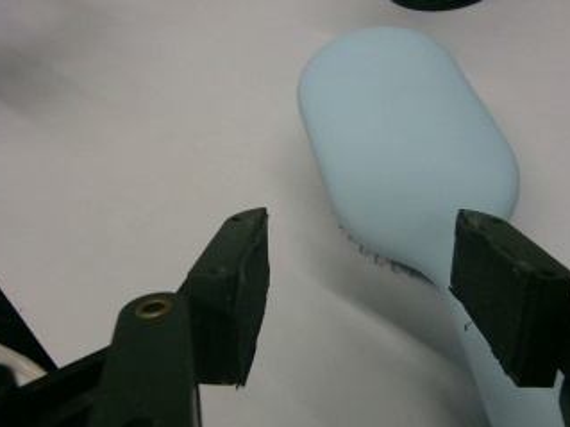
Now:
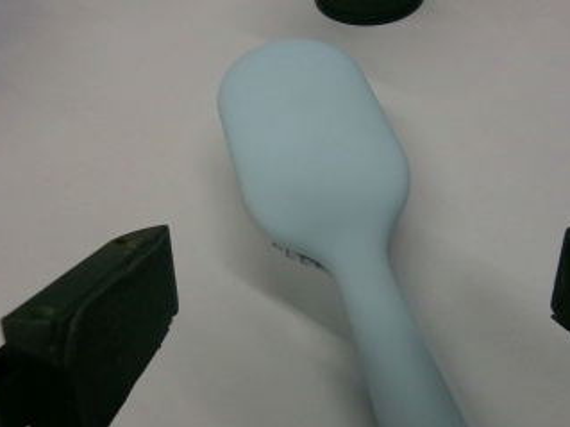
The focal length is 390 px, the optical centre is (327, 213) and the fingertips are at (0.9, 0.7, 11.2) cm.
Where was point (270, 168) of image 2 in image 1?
[360, 166]
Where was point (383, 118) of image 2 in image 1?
[483, 108]
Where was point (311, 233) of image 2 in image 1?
[408, 235]
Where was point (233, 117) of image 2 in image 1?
[316, 112]
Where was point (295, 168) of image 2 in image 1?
[388, 165]
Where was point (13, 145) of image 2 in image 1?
[90, 150]
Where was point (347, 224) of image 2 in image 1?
[450, 227]
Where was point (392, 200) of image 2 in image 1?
[501, 200]
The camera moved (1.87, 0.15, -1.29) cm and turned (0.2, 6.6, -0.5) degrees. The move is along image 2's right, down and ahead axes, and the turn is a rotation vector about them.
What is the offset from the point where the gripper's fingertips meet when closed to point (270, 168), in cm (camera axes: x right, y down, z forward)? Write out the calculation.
Match in image 1: (360, 166)
Lens distortion: small
Without the rotation = (360, 166) rotated by (-0.2, -6.6, 0.5) degrees = (315, 168)
Disparity in x = 315 − 270 = 45 px
Pixels from centre = 315 − 327 = -12 px
Depth = (focal length × move right − pixels from centre × move ahead) ÷ disparity = (390 × 1.87 − (-12) × (-1.29)) ÷ 45 = (729.3 − 15.48) ÷ 45 = 713.82 ÷ 45 = 15.9 cm
Right of the camera = (x − centre x) × depth ÷ focal length = (270 − 327) × 15.9 ÷ 390 = -2.3 cm
Down from the camera = (y − centre y) × depth ÷ focal length = (168 − 213) × 15.9 ÷ 390 = -1.8 cm
Offset = (right, down, depth) − fingertips = (-2.3, -1.8, 15.9) − (0.9, 0.7, 11.2) = (-3.2, -2.5, 4.7) cm
Between the fingers? no
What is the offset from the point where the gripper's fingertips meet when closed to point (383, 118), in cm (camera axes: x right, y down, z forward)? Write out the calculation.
Match in image 1: (483, 108)
Lens distortion: small
Without the rotation = (483, 108) rotated by (-0.2, -6.6, 0.5) degrees = (434, 115)
Disparity in x = 434 − 383 = 51 px
Pixels from centre = 434 − 327 = 107 px
Depth = (focal length × move right − pixels from centre × move ahead) ÷ disparity = (390 × 1.87 − 107 × (-1.29)) ÷ 51 = (729.3 − (-138.03)) ÷ 51 = 867.33 ÷ 51 = 17.0 cm
Right of the camera = (x − centre x) × depth ÷ focal length = (383 − 327) × 17.0 ÷ 390 = 2.4 cm
Down from the camera = (y − centre y) × depth ÷ focal length = (118 − 213) × 17.0 ÷ 390 = -4.1 cm
Offset = (right, down, depth) − fingertips = (2.4, -4.1, 17.0) − (0.9, 0.7, 11.2) = (1.5, -4.8, 5.8) cm
Between the fingers? no
